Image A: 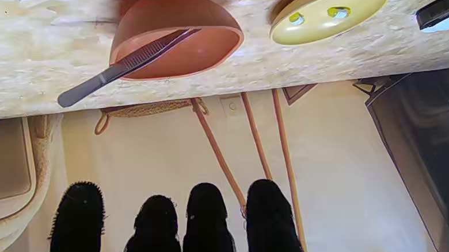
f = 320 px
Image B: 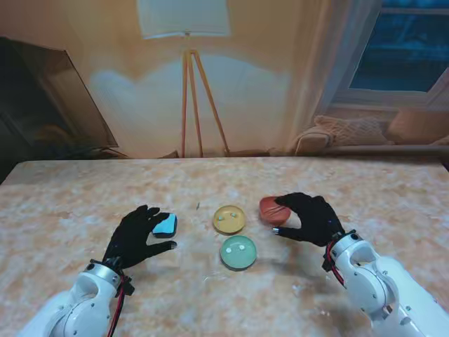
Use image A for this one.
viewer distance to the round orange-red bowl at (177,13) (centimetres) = 19.0
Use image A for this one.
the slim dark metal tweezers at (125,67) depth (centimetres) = 21.7
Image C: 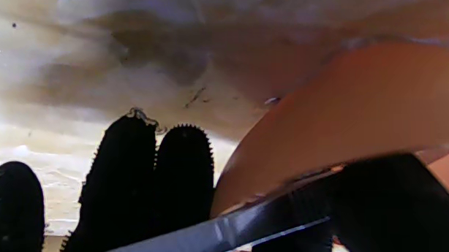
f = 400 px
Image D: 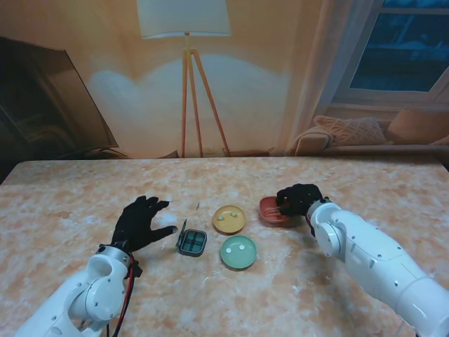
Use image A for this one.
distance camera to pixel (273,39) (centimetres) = 29.0
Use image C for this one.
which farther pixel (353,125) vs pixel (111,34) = pixel (111,34)
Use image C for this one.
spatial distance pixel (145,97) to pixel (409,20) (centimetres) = 7.4
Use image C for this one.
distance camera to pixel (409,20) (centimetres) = 10.6
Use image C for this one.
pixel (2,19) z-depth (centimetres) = 9.3
